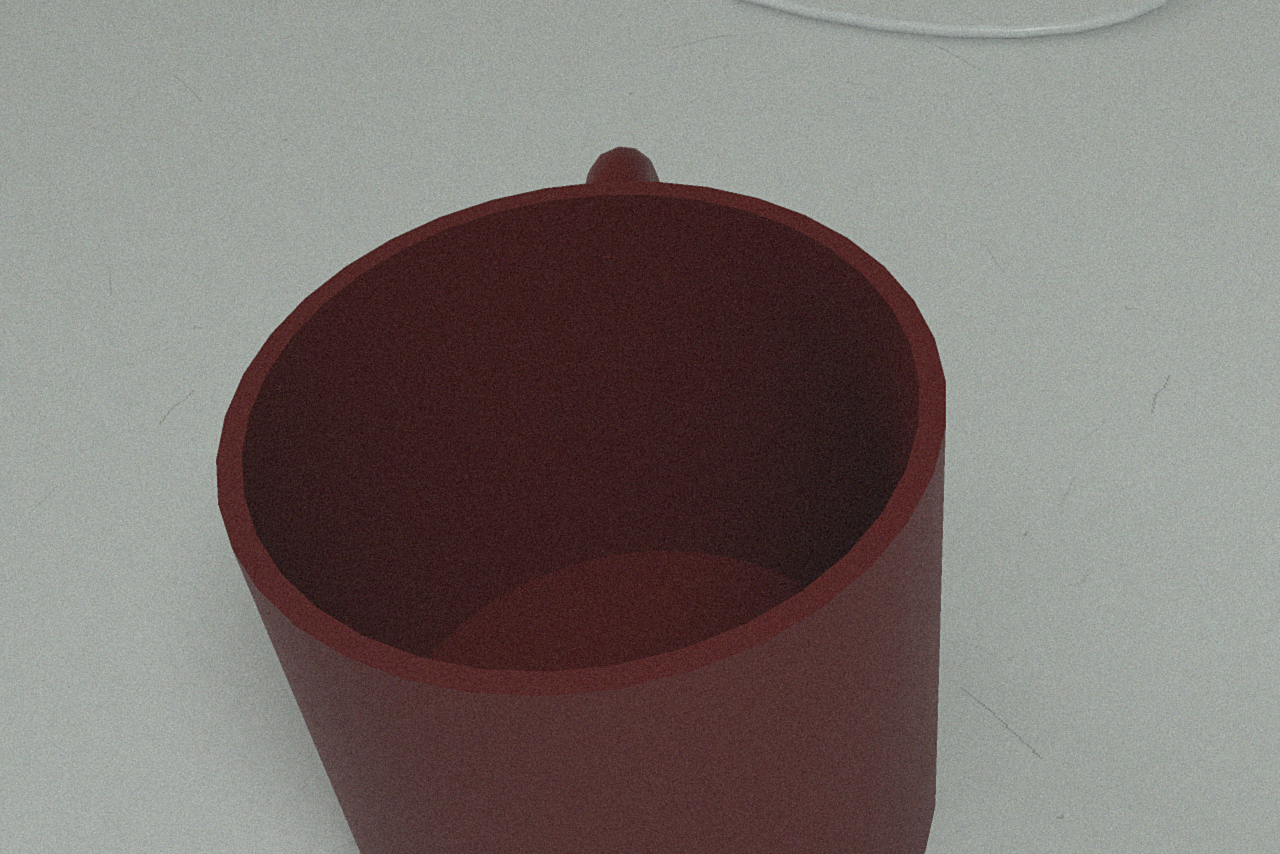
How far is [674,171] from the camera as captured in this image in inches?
13.91

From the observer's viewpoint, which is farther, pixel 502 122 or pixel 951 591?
pixel 502 122

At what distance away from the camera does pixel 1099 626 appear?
25.6cm

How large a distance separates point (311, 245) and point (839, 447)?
156mm

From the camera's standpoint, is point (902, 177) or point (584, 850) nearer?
point (584, 850)

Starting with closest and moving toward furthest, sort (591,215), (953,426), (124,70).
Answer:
(591,215), (953,426), (124,70)

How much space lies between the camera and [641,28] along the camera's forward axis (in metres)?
0.396

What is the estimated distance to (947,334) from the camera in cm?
30.7

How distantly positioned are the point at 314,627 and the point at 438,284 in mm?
66

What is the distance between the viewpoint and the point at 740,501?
25.8cm

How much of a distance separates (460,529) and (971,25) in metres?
0.191

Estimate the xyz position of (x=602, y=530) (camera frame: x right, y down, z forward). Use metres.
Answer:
(-0.006, 0.017, 0.268)

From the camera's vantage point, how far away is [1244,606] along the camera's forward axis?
0.839 feet

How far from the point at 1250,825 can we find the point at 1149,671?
0.028m

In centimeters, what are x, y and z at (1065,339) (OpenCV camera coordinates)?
(7.8, -1.6, 30.3)

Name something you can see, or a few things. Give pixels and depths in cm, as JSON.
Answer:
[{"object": "mug", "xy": [605, 519], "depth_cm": 26.6}]

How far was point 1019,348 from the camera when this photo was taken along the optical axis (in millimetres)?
303

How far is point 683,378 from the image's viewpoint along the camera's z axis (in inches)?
9.57
